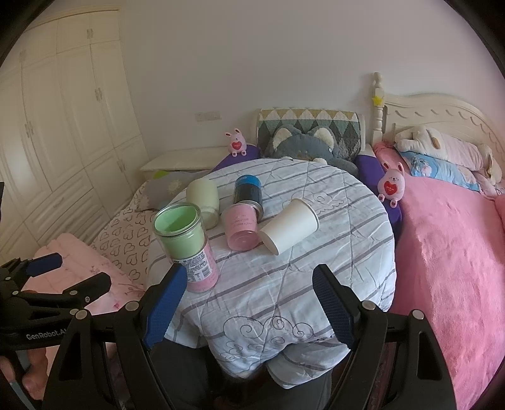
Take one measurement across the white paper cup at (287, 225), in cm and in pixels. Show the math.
Real size ≈ 6.0 cm
Edges: (278, 213), (299, 242)
Size in pixels = √((299 − 278)² + (242 − 213)²) = 36 px
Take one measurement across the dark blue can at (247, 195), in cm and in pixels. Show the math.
Real size ≈ 5.9 cm
Edges: (233, 194), (262, 197)
Size in pixels = √((262 − 233)² + (197 − 194)²) = 29 px
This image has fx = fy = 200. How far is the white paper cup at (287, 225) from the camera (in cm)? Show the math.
Distance from the camera = focal length × real size / size in pixels = 200 × 6.0 / 36 = 33.3 cm
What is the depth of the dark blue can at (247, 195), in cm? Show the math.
Distance from the camera = focal length × real size / size in pixels = 200 × 5.9 / 29 = 40.7 cm
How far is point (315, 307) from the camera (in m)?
0.239
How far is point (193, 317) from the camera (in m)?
0.269
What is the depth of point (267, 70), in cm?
107.7
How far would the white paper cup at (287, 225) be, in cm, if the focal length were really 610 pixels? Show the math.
Distance from the camera = focal length × real size / size in pixels = 610 × 6.0 / 36 = 101.7 cm
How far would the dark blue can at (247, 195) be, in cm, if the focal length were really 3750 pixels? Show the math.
Distance from the camera = focal length × real size / size in pixels = 3750 × 5.9 / 29 = 762.9 cm
